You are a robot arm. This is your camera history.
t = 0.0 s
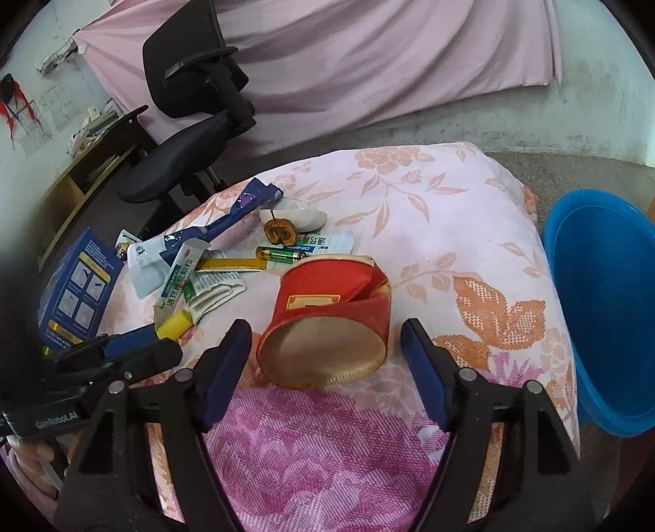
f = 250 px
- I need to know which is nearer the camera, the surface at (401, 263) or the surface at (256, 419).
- The surface at (256, 419)
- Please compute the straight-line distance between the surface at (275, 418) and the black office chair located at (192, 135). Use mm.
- 673mm
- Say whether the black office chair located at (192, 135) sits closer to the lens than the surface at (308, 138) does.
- Yes
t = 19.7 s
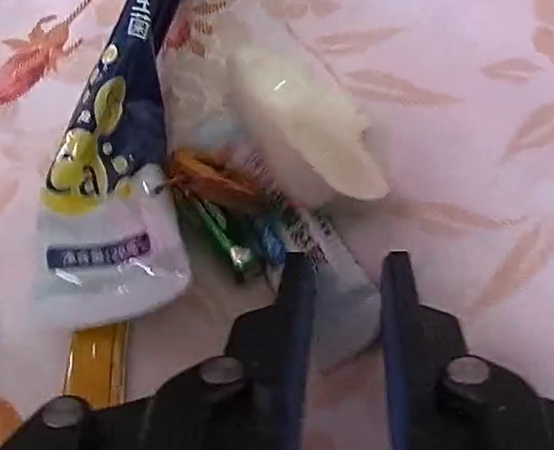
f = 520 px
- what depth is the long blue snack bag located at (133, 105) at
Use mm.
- 119mm
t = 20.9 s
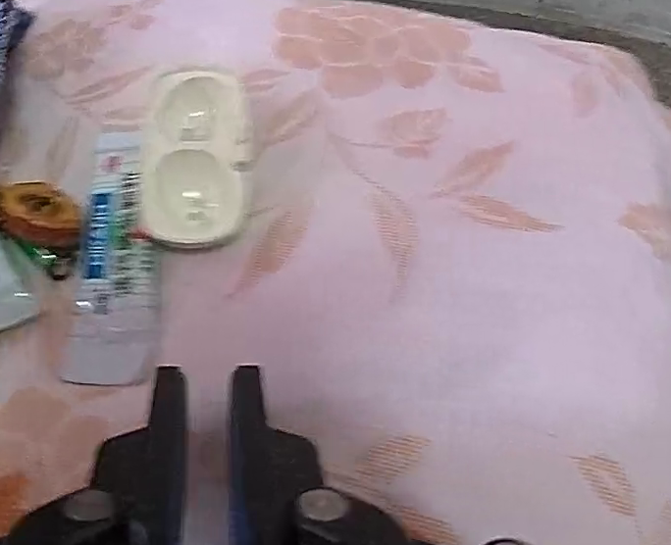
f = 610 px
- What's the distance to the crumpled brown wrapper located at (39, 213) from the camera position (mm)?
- 144mm
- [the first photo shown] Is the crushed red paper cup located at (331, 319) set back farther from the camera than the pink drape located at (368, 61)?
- No
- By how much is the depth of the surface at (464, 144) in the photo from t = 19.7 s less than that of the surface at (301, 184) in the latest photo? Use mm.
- 29mm
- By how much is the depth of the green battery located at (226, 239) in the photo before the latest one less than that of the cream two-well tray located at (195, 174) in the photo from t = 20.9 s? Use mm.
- 31mm
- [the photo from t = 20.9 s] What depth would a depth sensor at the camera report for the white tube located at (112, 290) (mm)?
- 139mm
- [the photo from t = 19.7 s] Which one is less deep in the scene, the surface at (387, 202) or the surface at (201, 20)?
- The surface at (387, 202)
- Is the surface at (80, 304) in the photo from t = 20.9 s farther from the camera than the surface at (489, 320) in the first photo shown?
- Yes
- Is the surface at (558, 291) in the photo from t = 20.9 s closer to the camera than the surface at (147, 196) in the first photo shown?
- Yes
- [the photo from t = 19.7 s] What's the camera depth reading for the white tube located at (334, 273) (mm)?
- 120mm
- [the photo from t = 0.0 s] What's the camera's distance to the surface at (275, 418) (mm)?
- 95mm
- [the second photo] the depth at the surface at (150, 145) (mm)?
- 121mm
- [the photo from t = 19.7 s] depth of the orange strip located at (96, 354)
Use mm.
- 114mm
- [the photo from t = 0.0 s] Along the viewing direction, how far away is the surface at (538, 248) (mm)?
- 119mm
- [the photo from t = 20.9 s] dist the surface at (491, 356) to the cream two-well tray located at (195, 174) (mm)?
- 88mm
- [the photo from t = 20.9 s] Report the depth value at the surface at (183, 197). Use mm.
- 151mm
